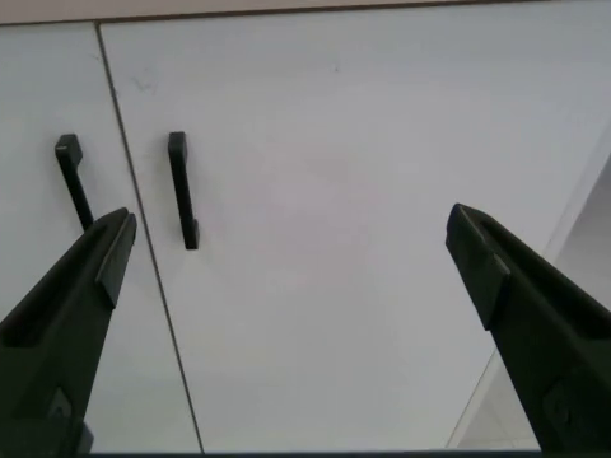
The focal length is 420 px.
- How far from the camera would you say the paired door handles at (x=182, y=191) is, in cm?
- 30.7cm.
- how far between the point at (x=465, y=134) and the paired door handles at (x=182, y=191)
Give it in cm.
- 21.9cm.
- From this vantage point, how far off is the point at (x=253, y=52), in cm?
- 27.5cm.
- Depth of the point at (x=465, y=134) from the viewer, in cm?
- 33.1cm.
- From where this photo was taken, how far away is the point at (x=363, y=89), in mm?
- 298mm.
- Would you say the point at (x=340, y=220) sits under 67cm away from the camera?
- Yes.
